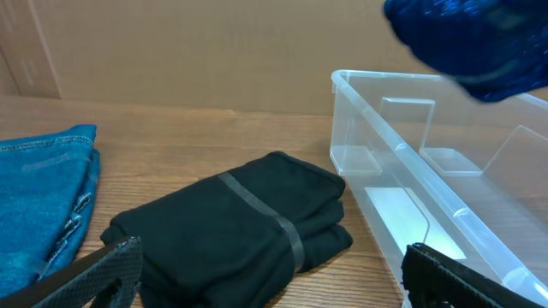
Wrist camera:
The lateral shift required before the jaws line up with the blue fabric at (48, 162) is 0.268 m to the left.
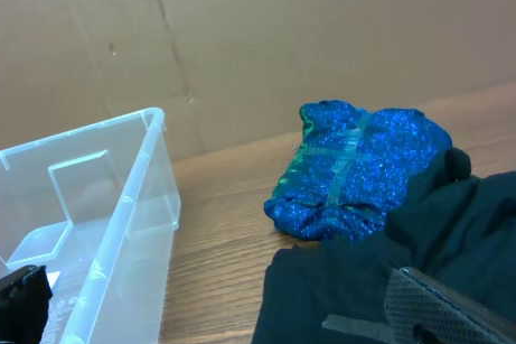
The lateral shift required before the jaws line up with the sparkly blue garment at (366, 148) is 0.166 m to the right.
